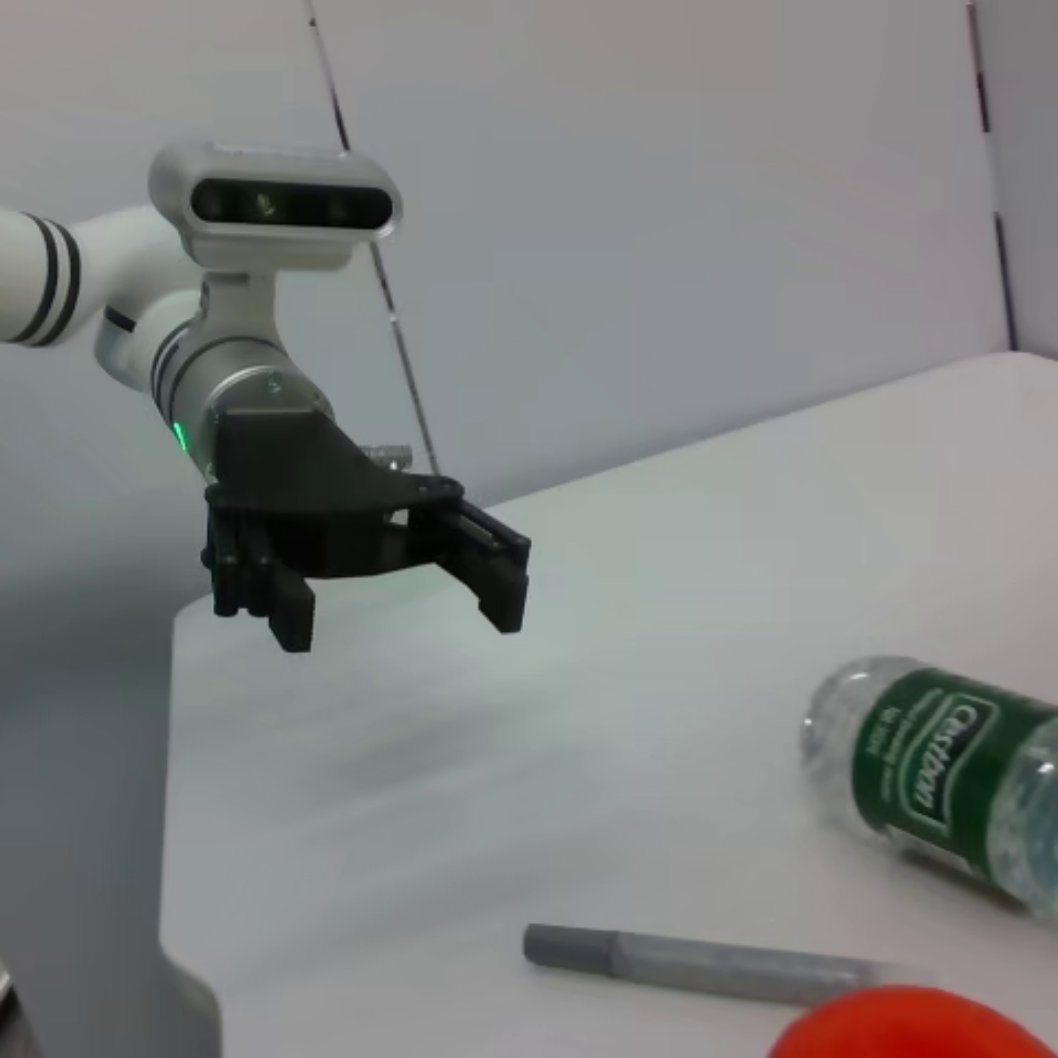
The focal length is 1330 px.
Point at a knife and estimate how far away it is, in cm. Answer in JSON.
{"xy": [706, 962], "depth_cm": 42.2}
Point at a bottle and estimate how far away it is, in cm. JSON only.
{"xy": [948, 772], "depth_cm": 41.5}
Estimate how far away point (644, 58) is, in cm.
83.9
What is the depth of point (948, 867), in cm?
44.9
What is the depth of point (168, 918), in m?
0.550
